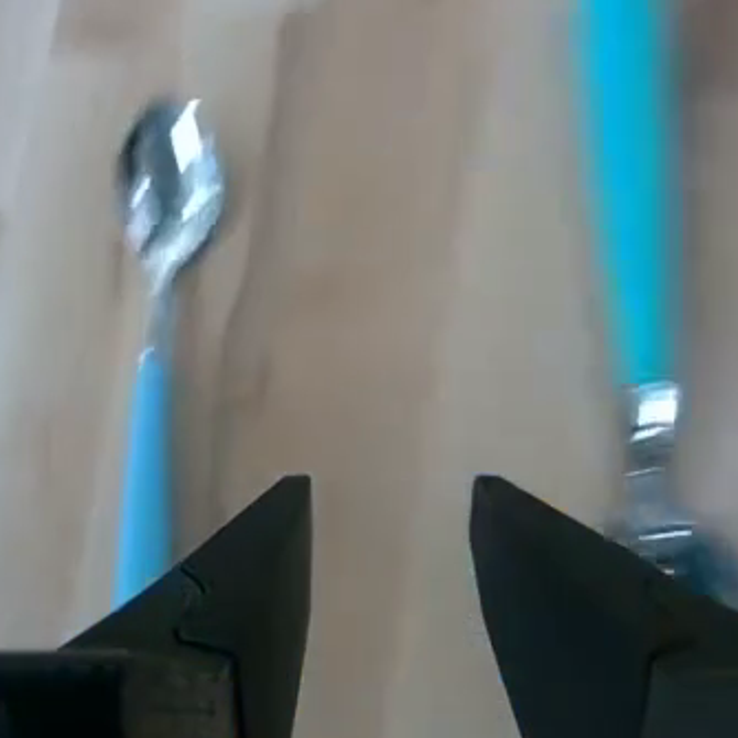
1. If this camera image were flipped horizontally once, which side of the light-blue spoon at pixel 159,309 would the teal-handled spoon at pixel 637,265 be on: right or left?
left
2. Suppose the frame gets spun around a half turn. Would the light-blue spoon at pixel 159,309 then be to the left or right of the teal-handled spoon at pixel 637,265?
right
